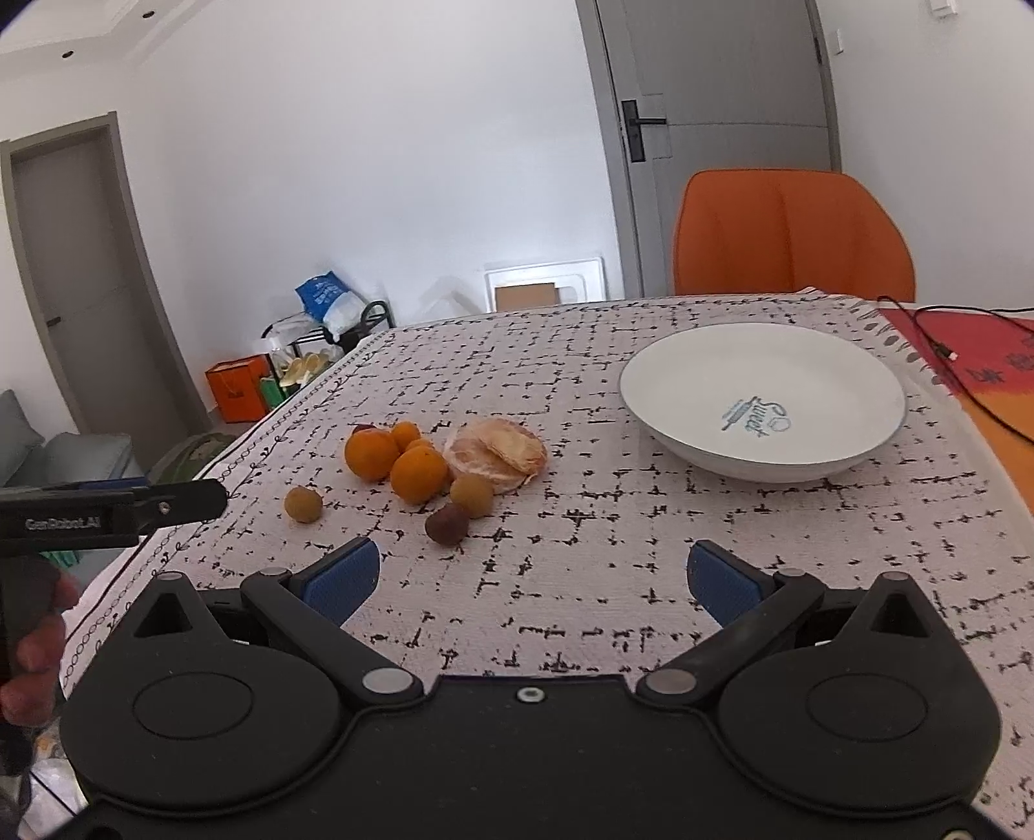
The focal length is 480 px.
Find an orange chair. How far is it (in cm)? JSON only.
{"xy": [792, 233], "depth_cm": 73.7}
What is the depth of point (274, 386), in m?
2.112
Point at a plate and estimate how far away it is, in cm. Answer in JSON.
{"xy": [763, 401], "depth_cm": 33.3}
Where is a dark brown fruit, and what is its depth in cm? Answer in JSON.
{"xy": [446, 524], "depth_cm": 26.9}
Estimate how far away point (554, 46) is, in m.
1.319
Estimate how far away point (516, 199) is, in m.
1.669
